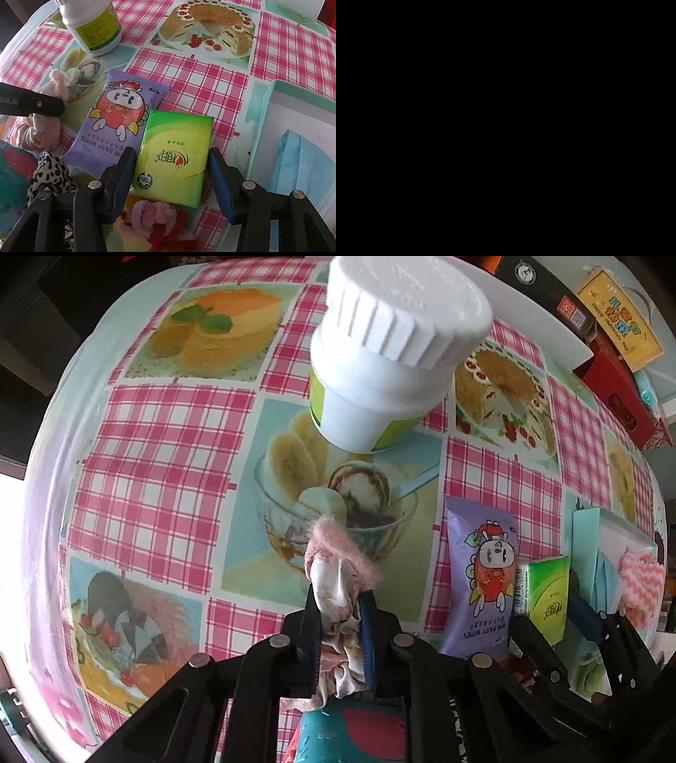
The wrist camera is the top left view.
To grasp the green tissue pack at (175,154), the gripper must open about 1.8 inches.
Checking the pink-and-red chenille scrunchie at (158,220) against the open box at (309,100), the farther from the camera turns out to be the open box.
